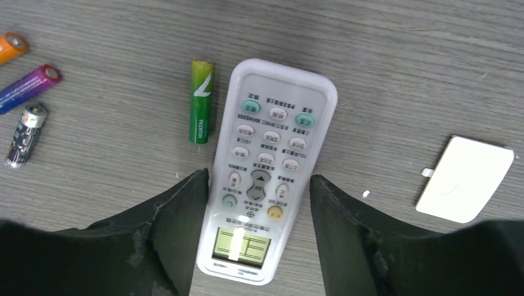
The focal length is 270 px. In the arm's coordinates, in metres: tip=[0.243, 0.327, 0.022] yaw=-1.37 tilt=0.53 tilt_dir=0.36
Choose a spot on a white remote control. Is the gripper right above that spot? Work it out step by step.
White remote control: pixel (280, 102)
Spot straight below the gripper: (258, 179)
Error right in the picture ≈ 0.013 m
Error up in the picture ≈ 0.047 m
Picture right, in the arm's axes = (cos(yaw), sin(yaw)) = (cos(-1.37), sin(-1.37)) = (0.199, -0.980)
Picture up, in the arm's axes = (-sin(yaw), cos(yaw)) = (0.980, 0.199)
Move = error right × picture right + error up × picture up = 0.013 × (0.199, -0.980) + 0.047 × (0.980, 0.199) = (0.049, -0.003) m
Target = tip + move = (0.243, 0.327) + (0.049, -0.003) = (0.292, 0.324) m
Length of the move = √(0.049² + (-0.003)²) = 0.049 m
Lined up (within 0.02 m)? 0.049 ≥ 0.02, so no
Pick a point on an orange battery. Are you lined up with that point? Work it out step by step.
Orange battery: pixel (13, 43)
Spot straight below the gripper: (258, 179)
Error right in the picture ≈ -0.120 m
Error up in the picture ≈ 0.070 m
Picture right, in the arm's axes = (cos(yaw), sin(yaw)) = (cos(-1.37), sin(-1.37)) = (0.199, -0.980)
Picture up, in the arm's axes = (-sin(yaw), cos(yaw)) = (0.980, 0.199)
Move = error right × picture right + error up × picture up = -0.120 × (0.199, -0.980) + 0.070 × (0.980, 0.199) = (0.045, 0.132) m
Target = tip + move = (0.243, 0.327) + (0.045, 0.132) = (0.288, 0.459) m
Length of the move = √(0.045² + 0.132²) = 0.139 m
Lined up (within 0.02 m)? 0.139 ≥ 0.02, so no
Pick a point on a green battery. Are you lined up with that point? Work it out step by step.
Green battery: pixel (202, 66)
Spot straight below the gripper: (258, 179)
Error right in the picture ≈ -0.026 m
Error up in the picture ≈ 0.060 m
Picture right, in the arm's axes = (cos(yaw), sin(yaw)) = (cos(-1.37), sin(-1.37)) = (0.199, -0.980)
Picture up, in the arm's axes = (-sin(yaw), cos(yaw)) = (0.980, 0.199)
Move = error right × picture right + error up × picture up = -0.026 × (0.199, -0.980) + 0.060 × (0.980, 0.199) = (0.054, 0.037) m
Target = tip + move = (0.243, 0.327) + (0.054, 0.037) = (0.297, 0.364) m
Length of the move = √(0.054² + 0.037²) = 0.065 m
Lined up (within 0.02 m)? 0.065 ≥ 0.02, so no
